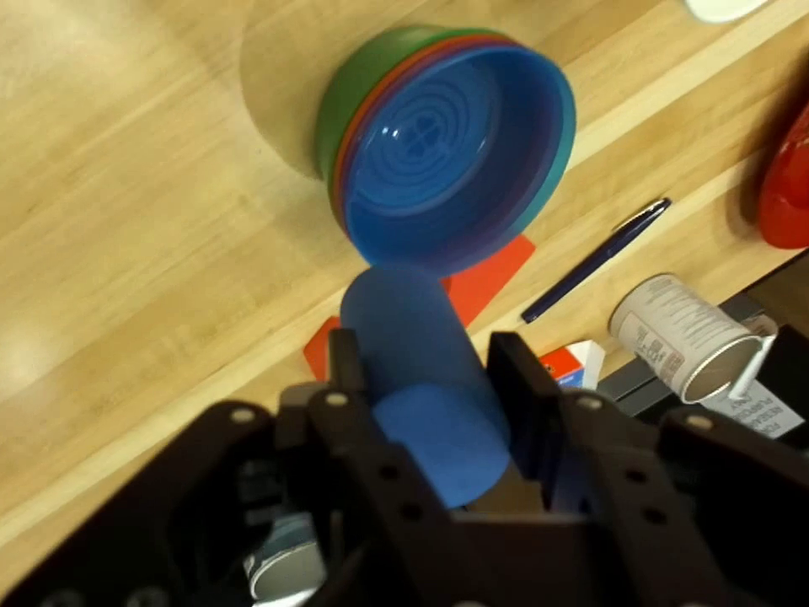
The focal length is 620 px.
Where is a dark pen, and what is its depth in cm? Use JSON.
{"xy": [597, 260], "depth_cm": 48.5}
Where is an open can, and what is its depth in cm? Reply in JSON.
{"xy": [679, 338], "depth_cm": 51.4}
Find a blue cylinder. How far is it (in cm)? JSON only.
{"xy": [422, 338], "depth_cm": 15.6}
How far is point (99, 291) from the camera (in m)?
0.329
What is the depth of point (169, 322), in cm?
36.1
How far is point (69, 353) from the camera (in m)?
0.348
